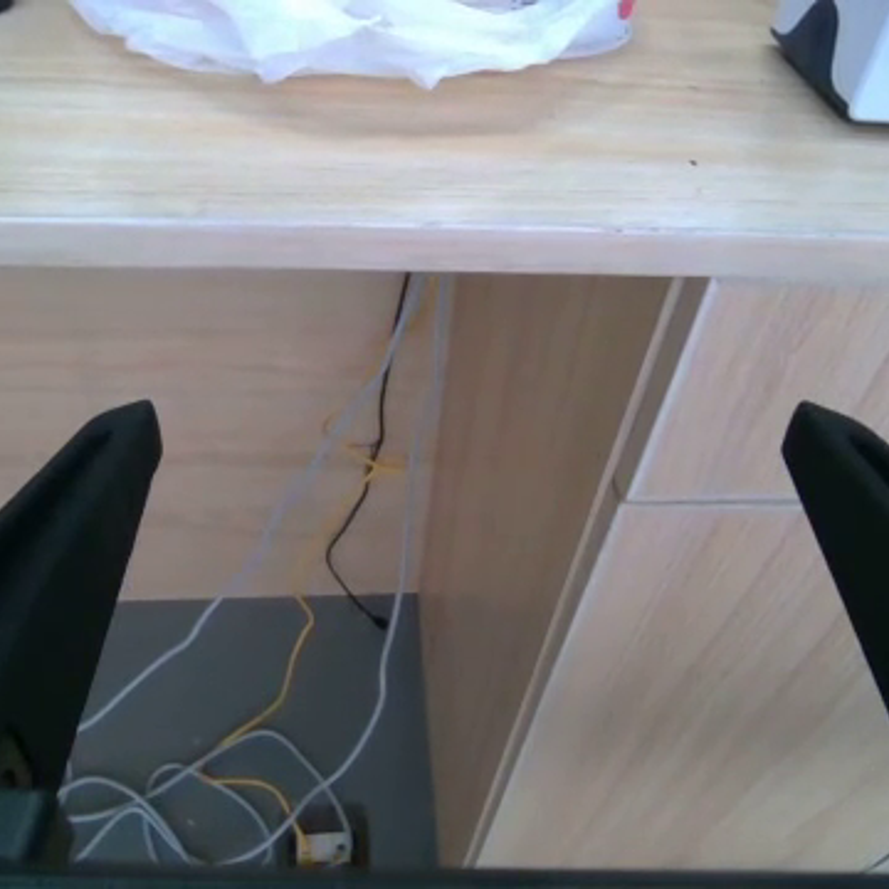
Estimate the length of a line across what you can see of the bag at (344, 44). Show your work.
Physical span ≈ 21.7 cm
Endpoints: (127, 44), (621, 44)
Span in the image = 621 - 127 = 494 px
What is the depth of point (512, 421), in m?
0.59
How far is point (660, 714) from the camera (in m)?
0.55
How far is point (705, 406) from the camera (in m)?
0.35
